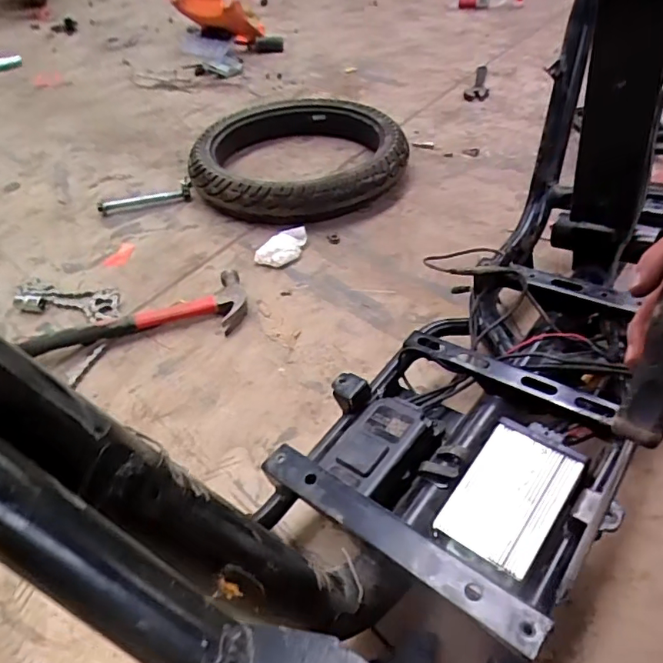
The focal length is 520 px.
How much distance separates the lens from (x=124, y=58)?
1361 mm

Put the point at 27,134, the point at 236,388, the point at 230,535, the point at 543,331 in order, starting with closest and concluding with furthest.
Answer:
the point at 230,535
the point at 543,331
the point at 236,388
the point at 27,134

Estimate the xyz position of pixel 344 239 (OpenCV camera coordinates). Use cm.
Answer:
(2.0, -13.7, 77.7)

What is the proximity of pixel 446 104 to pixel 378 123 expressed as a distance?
34.1cm

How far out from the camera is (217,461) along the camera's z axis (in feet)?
1.698

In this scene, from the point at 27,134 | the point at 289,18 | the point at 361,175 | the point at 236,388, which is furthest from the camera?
the point at 289,18

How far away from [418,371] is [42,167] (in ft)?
2.783

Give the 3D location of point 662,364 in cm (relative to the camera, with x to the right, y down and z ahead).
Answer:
(16.8, 1.7, 26.4)

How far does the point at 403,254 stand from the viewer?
0.745m

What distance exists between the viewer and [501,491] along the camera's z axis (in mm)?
368

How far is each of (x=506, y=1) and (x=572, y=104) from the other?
1.913 meters

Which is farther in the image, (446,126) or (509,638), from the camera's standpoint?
(446,126)

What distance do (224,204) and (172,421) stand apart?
382 millimetres

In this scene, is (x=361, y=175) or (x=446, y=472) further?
(x=361, y=175)

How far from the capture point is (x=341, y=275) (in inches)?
28.41

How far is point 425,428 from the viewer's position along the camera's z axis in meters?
0.434

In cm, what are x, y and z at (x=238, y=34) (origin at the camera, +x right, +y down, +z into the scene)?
(-24.4, -77.6, 135.7)

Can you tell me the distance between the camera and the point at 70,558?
0.375 ft

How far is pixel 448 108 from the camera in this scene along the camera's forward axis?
118.4cm

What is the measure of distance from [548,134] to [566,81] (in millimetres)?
61

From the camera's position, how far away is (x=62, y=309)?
692 mm

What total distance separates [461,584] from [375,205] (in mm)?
636

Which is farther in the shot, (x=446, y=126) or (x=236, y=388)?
(x=446, y=126)
